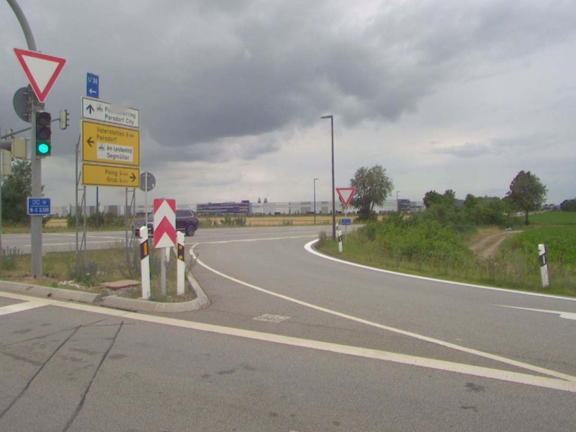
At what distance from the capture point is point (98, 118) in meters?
12.1

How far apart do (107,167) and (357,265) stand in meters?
8.73

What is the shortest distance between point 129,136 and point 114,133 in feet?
1.79

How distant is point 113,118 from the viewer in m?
12.5

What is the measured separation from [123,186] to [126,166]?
58 cm

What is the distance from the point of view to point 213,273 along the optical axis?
11025 millimetres

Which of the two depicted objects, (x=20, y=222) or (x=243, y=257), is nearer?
(x=243, y=257)

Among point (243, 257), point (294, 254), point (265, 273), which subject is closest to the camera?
point (265, 273)

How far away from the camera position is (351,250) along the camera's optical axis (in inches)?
845

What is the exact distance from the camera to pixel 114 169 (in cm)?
1257

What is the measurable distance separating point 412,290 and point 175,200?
529 cm

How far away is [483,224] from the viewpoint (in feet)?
275

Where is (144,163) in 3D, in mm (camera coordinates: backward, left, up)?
(-13243, 4247, 1473)

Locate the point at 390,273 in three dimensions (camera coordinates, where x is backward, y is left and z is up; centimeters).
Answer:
(-1393, -292, -159)

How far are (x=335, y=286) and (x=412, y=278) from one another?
3.64 metres

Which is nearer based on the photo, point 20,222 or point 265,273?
point 265,273

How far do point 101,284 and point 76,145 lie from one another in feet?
17.8

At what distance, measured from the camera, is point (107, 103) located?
12377 mm

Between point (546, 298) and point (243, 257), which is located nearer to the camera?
point (546, 298)

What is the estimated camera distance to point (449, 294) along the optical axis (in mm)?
9531

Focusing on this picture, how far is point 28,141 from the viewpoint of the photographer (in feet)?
30.6

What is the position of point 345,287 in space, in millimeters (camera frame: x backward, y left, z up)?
(-9820, -1146, -1412)

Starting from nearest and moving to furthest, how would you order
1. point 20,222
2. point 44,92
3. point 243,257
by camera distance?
point 44,92
point 243,257
point 20,222
